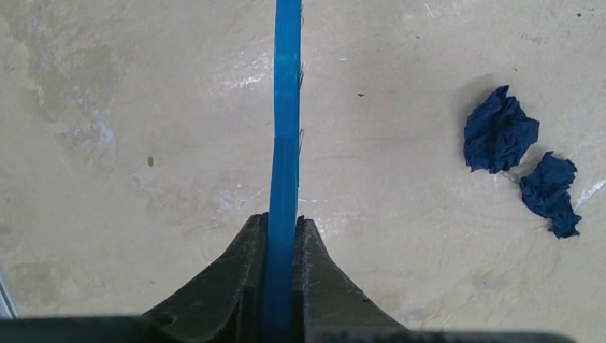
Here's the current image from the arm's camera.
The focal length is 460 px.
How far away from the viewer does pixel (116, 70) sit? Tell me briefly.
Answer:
Roughly 34.6 cm from the viewpoint.
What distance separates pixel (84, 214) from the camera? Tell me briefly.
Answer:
Estimated at 38.5 cm.
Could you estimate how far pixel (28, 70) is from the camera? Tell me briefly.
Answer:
That's 36.1 cm.
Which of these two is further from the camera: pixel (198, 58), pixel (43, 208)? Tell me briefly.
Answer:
I'd go with pixel (43, 208).
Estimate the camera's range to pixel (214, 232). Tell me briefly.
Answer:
36.5 cm.
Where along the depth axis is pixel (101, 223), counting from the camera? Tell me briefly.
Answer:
38.4 cm from the camera.
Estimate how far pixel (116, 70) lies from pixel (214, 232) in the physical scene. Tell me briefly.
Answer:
Estimated: 14.4 cm.
